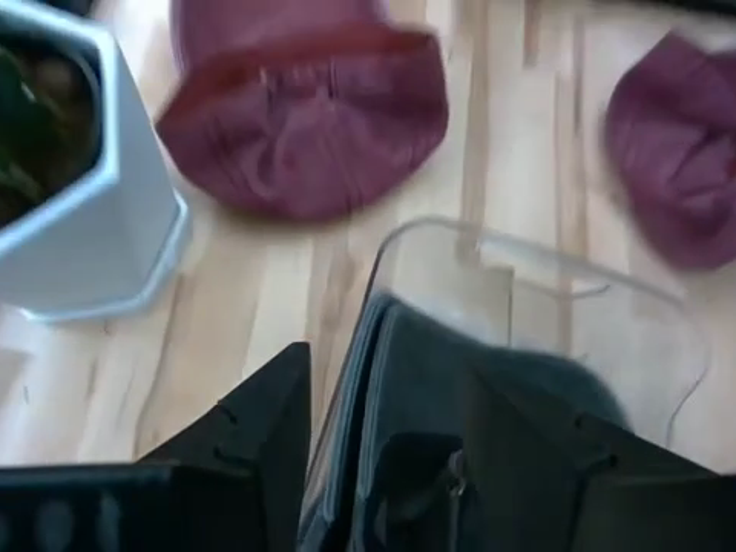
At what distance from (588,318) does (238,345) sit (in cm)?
25.8

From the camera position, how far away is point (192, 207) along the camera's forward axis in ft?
1.21

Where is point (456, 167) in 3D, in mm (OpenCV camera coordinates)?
(70, -86, 401)

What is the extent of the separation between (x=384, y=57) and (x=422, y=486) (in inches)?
11.14

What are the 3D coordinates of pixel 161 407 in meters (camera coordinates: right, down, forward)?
(-0.140, 0.089, 0.328)

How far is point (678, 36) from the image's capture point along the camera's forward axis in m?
0.40

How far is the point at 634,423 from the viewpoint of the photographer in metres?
0.36

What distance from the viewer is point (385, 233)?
380 mm

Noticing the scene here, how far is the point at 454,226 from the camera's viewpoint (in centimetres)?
38.6

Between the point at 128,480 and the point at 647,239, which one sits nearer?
the point at 128,480

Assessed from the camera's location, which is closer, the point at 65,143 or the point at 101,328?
the point at 65,143

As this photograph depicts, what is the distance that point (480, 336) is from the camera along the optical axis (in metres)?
0.36

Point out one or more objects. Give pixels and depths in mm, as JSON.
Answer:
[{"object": "hat", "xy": [525, 390], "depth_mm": 85}]

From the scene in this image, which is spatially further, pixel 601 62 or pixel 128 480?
pixel 601 62

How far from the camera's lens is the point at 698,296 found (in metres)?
0.39

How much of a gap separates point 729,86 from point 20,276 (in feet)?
1.71

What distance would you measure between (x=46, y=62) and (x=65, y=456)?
238mm

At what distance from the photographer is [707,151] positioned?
404 millimetres
